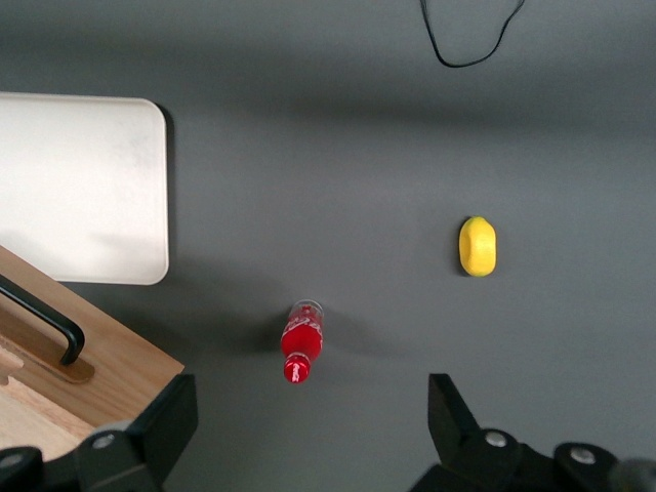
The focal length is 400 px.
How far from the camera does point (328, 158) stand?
0.575 meters

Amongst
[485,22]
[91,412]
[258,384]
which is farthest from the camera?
[258,384]

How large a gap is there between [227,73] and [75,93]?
0.720 feet

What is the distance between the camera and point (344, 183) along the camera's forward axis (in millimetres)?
580

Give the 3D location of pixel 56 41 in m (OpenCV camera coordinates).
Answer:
(-0.386, -0.287, 0.547)

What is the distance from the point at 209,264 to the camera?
1.963ft

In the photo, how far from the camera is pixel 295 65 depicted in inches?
21.83

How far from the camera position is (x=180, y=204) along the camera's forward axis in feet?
1.915

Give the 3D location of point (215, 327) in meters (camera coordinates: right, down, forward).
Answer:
(-0.182, 0.126, 0.614)

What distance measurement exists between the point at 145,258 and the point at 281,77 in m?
0.336

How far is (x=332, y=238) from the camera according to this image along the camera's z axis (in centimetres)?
59.3

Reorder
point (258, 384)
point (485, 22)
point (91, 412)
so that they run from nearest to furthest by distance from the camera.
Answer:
point (91, 412), point (485, 22), point (258, 384)

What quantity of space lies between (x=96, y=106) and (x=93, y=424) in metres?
0.447

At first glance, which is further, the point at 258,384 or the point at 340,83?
the point at 258,384

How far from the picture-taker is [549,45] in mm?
553

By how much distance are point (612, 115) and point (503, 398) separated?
18.12 inches

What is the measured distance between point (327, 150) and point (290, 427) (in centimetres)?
44.5

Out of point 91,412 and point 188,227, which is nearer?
point 91,412

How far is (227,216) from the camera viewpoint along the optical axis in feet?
1.927

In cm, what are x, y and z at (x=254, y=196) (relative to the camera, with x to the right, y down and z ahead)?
(-11.5, -7.4, 58.3)

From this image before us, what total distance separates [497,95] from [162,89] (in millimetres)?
479

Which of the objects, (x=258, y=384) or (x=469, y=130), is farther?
(x=258, y=384)

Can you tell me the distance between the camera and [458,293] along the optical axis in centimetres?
60.7
